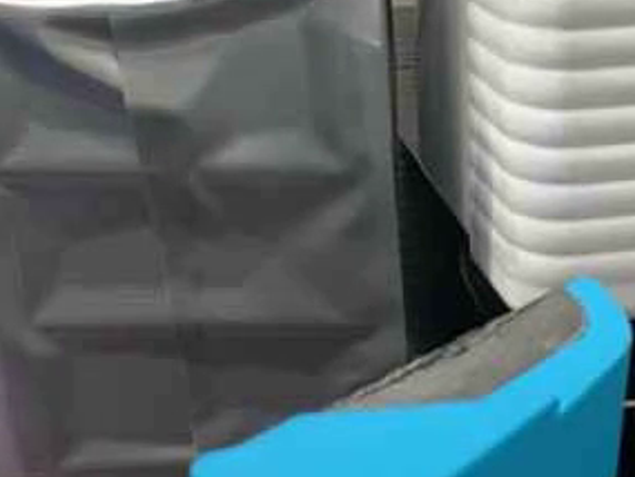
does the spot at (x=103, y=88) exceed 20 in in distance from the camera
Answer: No
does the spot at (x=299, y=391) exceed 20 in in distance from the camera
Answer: No
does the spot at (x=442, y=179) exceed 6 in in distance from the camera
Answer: Yes
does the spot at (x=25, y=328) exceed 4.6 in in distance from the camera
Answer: Yes
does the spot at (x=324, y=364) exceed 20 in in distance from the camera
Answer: No
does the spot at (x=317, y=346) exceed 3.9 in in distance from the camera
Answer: Yes
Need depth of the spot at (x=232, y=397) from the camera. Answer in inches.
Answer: 9.0 in
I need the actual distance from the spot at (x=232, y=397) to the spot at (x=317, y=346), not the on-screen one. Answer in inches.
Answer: 1.0 in
